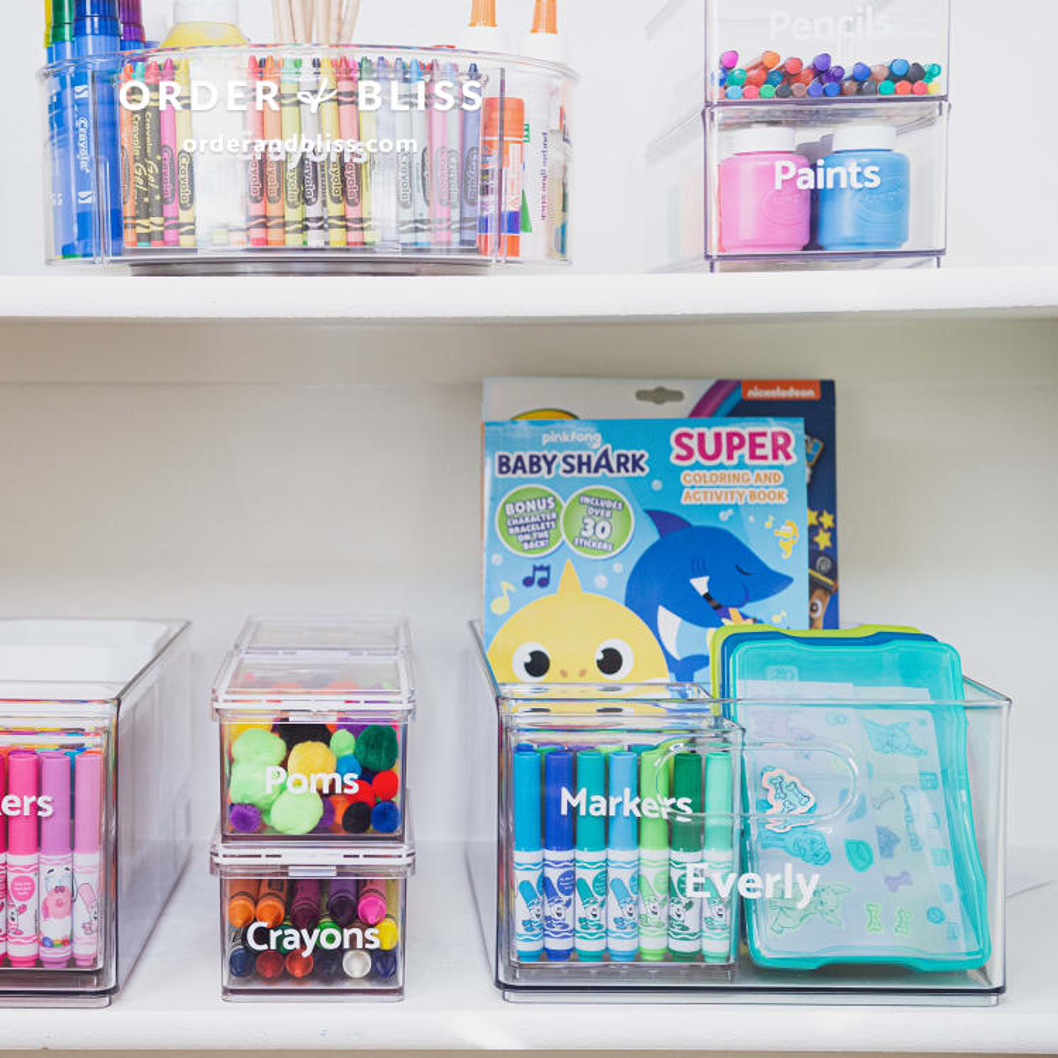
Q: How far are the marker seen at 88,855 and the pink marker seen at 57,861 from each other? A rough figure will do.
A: Somewhere around 2 centimetres.
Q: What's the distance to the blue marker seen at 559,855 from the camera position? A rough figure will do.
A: It's about 122 centimetres away.
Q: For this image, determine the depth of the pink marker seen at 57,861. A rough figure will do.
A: Estimated at 121 centimetres.
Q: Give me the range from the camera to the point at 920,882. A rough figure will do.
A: 123 centimetres, roughly.
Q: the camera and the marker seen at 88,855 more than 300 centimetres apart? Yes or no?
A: no
